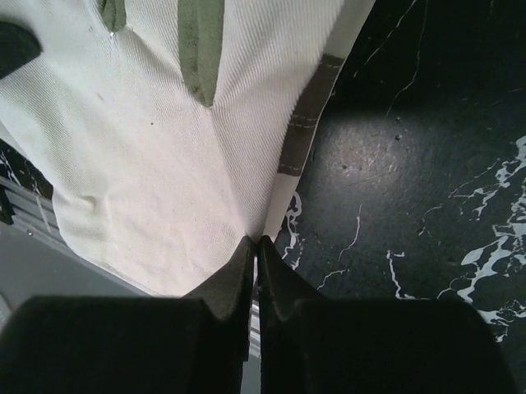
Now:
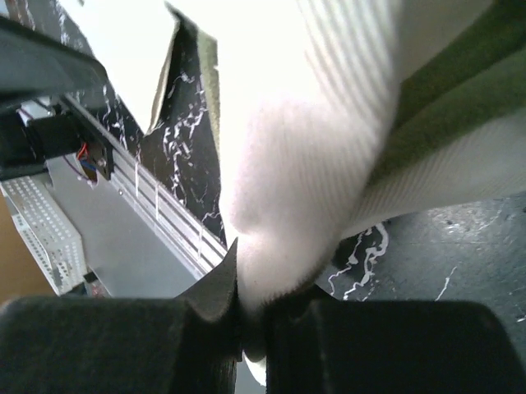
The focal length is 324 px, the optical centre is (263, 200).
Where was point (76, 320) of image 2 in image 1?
on the gripper
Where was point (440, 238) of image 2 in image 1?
[342, 183]
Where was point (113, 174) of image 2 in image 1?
[14, 216]
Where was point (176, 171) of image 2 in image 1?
hidden
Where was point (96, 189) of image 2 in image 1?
[1, 238]
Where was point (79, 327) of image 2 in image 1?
on the gripper
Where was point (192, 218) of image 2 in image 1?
hidden
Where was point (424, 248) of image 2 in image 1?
[332, 196]
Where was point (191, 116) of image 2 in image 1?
hidden
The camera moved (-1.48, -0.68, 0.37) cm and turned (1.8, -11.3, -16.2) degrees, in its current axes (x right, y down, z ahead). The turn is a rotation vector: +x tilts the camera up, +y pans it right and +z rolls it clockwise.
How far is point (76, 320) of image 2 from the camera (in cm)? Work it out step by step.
Same point in image 1: it moves with the camera, so can't triangulate
Depth: about 3.2 cm
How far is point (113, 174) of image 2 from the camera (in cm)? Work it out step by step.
Same point in image 1: (14, 216)
Lens distortion: small
Corrected for the turn = (14, 216) rotated by (-1.8, 11.3, 16.2) degrees = (106, 170)
Parallax in x = 106 - 113 = -7 px, too small to triangulate
Depth: about 48.9 cm
